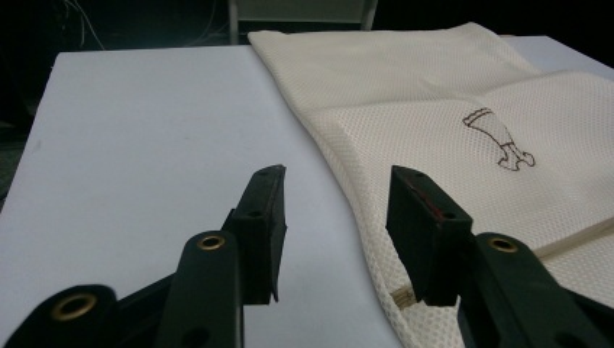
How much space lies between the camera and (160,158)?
0.252 m

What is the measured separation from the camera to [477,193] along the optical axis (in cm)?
26.4

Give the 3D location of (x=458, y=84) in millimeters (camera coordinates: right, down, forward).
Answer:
(194, -114, 401)

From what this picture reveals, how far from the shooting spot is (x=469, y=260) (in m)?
0.071

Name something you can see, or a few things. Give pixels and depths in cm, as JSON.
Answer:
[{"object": "bag", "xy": [448, 109], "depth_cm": 30.3}]

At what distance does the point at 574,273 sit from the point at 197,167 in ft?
0.932

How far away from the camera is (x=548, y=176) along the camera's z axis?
0.289 meters

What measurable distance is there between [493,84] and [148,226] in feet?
1.417

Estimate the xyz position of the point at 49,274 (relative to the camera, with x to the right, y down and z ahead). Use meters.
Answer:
(-0.147, 0.058, 0.179)

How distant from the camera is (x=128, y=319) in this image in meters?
0.062

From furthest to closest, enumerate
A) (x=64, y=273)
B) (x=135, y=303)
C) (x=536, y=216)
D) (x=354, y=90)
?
(x=354, y=90) → (x=536, y=216) → (x=64, y=273) → (x=135, y=303)

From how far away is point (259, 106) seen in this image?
0.319 meters

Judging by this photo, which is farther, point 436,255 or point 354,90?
point 354,90

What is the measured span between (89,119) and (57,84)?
0.069 metres

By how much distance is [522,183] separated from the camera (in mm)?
277

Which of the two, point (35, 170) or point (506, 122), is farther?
point (506, 122)

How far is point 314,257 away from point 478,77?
361 mm

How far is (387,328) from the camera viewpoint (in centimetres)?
18.4
